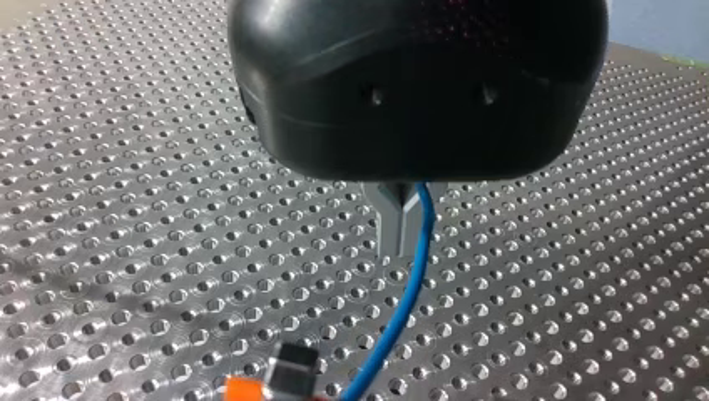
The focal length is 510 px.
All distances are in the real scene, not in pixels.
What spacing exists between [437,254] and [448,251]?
12 mm

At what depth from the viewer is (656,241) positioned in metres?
0.36

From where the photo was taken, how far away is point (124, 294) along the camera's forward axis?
0.26 meters

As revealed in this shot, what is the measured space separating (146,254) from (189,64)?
22.3cm

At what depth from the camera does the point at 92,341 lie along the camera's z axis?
9.55 inches

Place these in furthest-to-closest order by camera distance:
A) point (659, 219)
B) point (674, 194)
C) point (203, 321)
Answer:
point (674, 194), point (659, 219), point (203, 321)

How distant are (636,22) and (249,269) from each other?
0.80m

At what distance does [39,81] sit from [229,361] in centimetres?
29.3

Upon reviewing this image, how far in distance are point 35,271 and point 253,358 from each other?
0.411ft

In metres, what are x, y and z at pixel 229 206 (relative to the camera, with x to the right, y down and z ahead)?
(-0.083, -0.006, 0.322)

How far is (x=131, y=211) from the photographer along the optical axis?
1.013 feet

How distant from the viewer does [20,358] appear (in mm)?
231

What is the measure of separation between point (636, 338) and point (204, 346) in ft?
0.79

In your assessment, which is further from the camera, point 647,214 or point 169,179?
point 647,214

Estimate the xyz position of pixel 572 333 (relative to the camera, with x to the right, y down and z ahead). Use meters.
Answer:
(0.120, 0.066, 0.289)

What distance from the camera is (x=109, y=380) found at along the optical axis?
23.1cm

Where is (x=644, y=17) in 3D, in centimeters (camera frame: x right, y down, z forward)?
(45.1, -31.5, 80.7)

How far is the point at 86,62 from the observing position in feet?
1.38

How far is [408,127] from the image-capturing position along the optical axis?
0.08 m

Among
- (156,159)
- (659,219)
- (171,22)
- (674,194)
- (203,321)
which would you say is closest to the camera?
(203,321)

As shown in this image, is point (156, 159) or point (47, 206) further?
point (156, 159)

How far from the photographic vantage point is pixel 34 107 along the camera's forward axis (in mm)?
366
